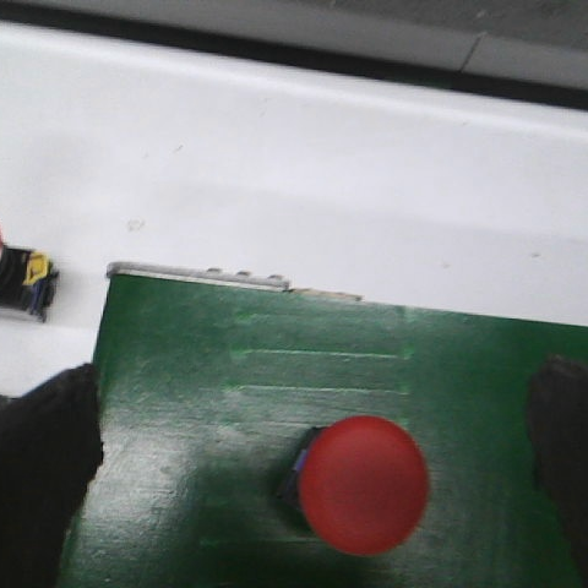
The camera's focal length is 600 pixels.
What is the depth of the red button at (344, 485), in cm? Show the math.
Actual size ≈ 3.8 cm
Opposite edges: (299, 485), (428, 485)
Size in the image = 428 − 299 = 129 px
Distance = focal length × actual size / size in the image = 600 × 3.8 / 129 = 17.7 cm
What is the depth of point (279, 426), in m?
0.245
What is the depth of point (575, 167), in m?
0.376
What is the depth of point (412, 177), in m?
0.363
